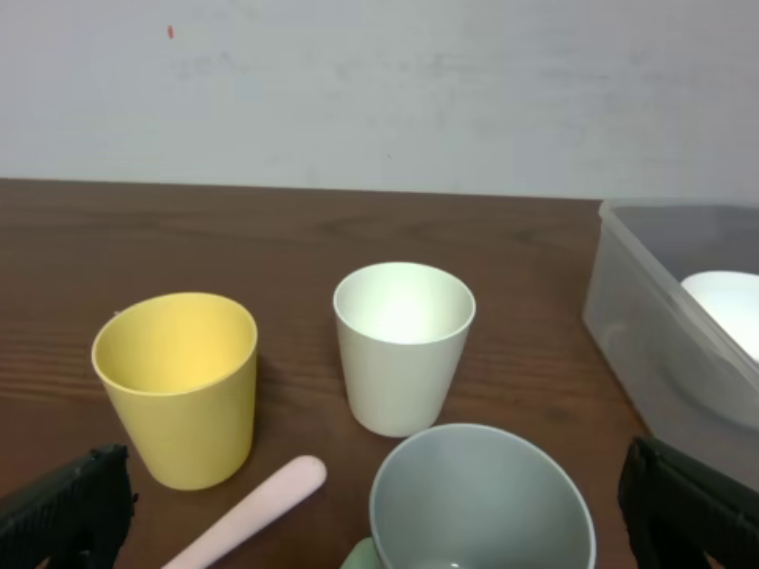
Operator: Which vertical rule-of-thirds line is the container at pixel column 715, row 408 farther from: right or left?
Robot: left
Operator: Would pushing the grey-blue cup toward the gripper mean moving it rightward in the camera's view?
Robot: no
